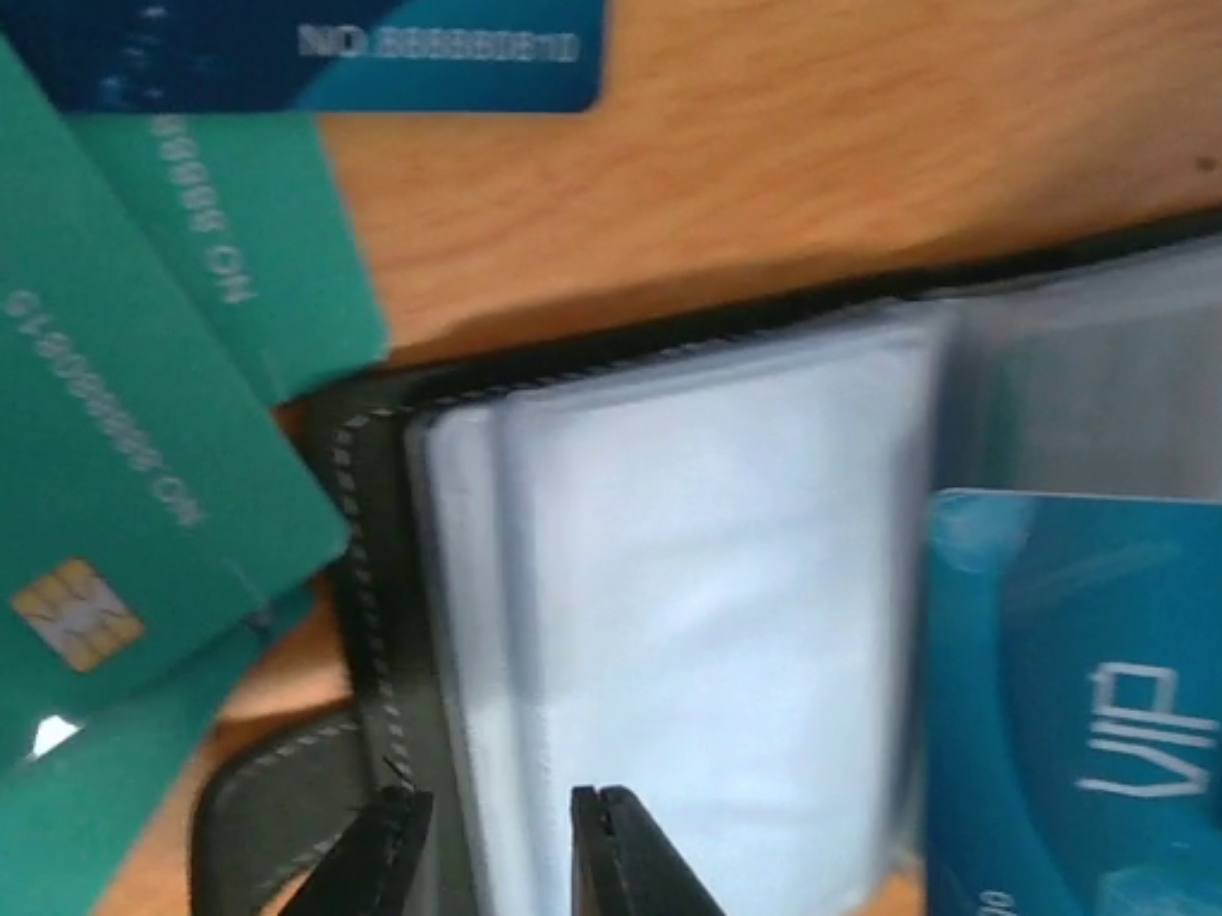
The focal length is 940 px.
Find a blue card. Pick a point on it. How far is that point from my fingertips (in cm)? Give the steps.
Where the fingertips would meet: at (505, 839), depth ≈ 9.5 cm
Blue card: at (120, 25), depth ≈ 7.9 cm
Ahead = object depth - fingertip depth = 7.9 - 9.5 = -1.6 cm
Right of the fingertips ≈ -3.3 cm
Down from the fingertips ≈ -7.5 cm
Total distance = √(ahead² + right² + down²) = √((-1.6)² + (-3.3)² + (-7.5)²) = 8.3 cm
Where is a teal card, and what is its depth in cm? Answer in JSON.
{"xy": [25, 489], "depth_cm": 8.8}
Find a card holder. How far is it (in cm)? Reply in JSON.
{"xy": [429, 455], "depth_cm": 9.7}
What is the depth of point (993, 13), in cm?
11.1
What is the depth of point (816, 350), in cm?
10.5
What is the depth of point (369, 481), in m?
0.100
